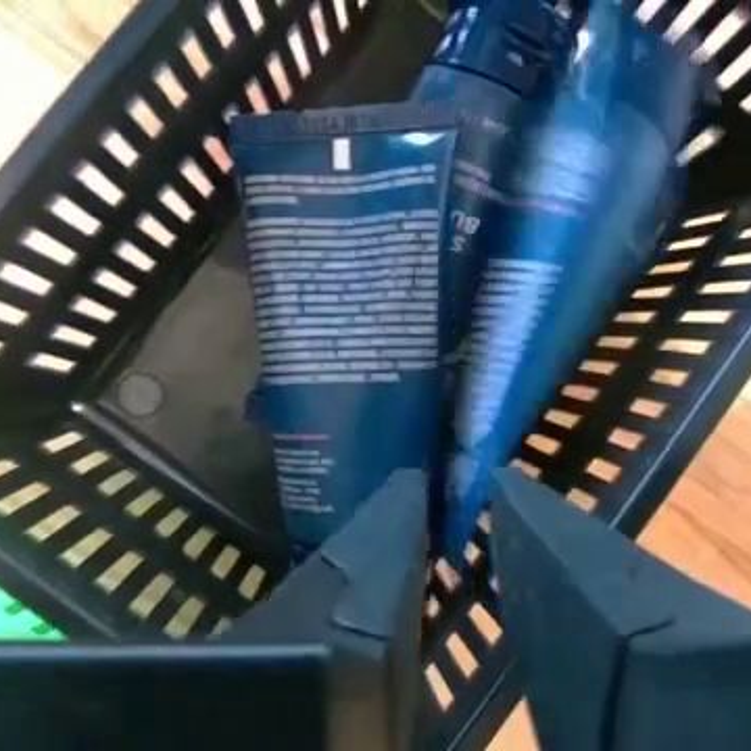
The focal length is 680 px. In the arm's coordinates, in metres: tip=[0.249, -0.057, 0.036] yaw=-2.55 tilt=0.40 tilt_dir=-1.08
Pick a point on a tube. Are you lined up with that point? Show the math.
Tube: pixel (338, 167)
Where the gripper would land: (457, 479)
Error right in the image ≈ -0.022 m
Error up in the image ≈ 0.057 m
Image right, in the arm's axes = (cos(yaw), sin(yaw)) = (cos(-2.55), sin(-2.55)) = (-0.830, -0.558)
Image up, in the arm's axes = (-sin(yaw), cos(yaw)) = (0.558, -0.830)
Move = error right * image right + error up * image up = -0.022 * (-0.830, -0.558) + 0.057 * (0.558, -0.830) = (0.050, -0.035) m
New position = tip + move = (0.249, -0.057) + (0.050, -0.035) = (0.299, -0.092) m
Distance to move = sqrt(0.050^2 + (-0.035)^2) = 0.061 m
Lined up (within 0.02 m)? 0.061 >= 0.02, so no
